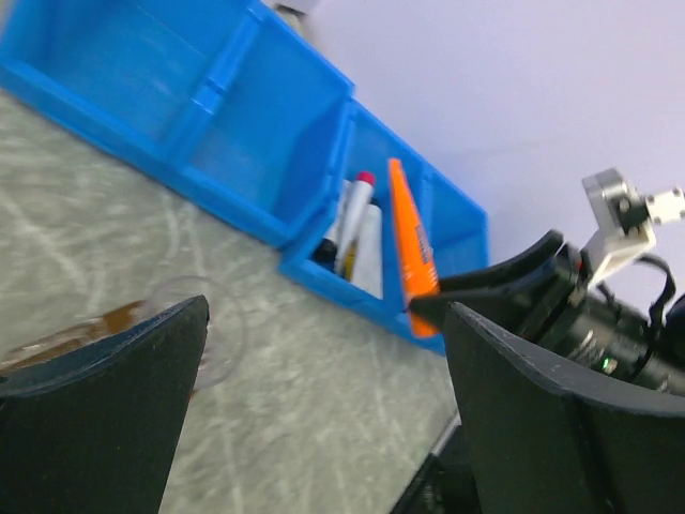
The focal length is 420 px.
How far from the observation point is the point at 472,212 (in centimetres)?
68.1

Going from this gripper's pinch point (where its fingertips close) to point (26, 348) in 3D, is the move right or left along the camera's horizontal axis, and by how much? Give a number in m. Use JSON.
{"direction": "left", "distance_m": 0.238}

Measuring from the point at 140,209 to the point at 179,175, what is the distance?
5.7 centimetres

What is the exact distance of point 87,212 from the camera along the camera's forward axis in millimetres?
393

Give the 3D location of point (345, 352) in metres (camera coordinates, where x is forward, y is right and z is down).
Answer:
(0.543, 0.005, 0.121)

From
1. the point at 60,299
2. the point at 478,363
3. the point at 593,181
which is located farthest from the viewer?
the point at 60,299

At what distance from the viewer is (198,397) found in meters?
0.403

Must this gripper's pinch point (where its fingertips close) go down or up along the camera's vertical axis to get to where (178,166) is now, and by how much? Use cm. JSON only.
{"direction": "up", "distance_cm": 10.9}

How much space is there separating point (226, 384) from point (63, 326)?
0.157m

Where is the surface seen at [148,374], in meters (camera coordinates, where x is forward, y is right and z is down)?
(0.104, -0.048, 0.029)

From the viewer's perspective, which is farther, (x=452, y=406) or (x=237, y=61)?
(x=452, y=406)

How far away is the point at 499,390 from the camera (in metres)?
0.095

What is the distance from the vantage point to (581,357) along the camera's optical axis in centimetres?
29.1

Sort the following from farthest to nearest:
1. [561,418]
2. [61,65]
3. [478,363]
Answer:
1. [61,65]
2. [478,363]
3. [561,418]

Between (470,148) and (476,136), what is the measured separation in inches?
0.82

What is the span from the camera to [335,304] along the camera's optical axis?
0.560 meters

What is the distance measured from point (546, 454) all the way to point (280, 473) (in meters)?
0.415

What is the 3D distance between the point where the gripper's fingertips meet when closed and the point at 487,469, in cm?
7.1

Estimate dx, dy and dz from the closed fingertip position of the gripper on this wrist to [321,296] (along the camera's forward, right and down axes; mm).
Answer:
(400, -20, 30)

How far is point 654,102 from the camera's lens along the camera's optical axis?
0.517 m

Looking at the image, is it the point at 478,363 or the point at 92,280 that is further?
the point at 92,280

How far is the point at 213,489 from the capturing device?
1.258ft

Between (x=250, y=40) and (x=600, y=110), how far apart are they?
0.458 m

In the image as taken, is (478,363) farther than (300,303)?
No

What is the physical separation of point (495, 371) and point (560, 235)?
26.6 cm

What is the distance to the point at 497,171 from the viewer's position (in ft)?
2.168

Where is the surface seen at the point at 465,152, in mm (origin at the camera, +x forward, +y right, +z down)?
(680, 202, -174)
